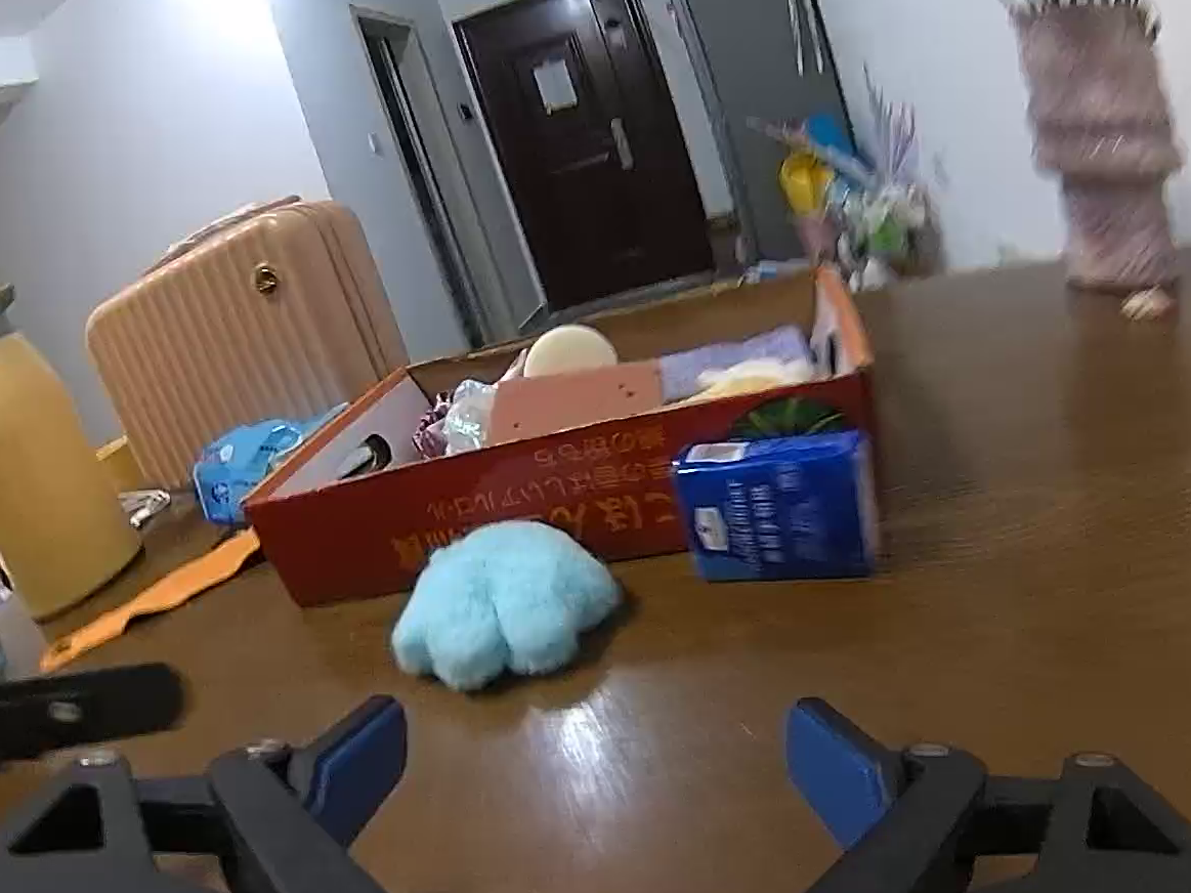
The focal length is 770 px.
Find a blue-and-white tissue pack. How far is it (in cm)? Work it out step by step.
Location: (769, 509)
Opposite edges: (683, 518), (875, 502)
Size in pixels = √((875 - 683)² + (518 - 502)²) = 193 px
True size ≈ 7.7 cm
Depth = focal length × true size / size in pixels = 770 × 7.7 / 193 = 30.7 cm
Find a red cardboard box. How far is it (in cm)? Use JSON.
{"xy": [337, 537], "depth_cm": 38.5}
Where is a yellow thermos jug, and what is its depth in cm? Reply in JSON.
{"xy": [18, 454], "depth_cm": 52.5}
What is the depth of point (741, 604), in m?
0.301
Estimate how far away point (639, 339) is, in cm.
52.7
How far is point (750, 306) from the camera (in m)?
0.502
